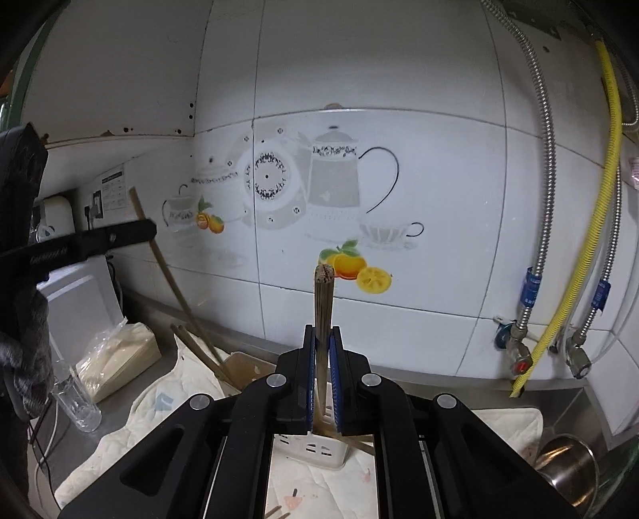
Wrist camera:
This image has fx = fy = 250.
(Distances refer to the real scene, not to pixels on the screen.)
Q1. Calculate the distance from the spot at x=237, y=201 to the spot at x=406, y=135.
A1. About 252 mm.

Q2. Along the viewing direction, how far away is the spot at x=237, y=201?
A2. Roughly 344 mm from the viewpoint.

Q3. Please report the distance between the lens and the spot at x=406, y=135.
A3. Looks like 238 mm.

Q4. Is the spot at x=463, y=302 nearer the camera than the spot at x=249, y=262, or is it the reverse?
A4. The spot at x=463, y=302 is nearer the lens.

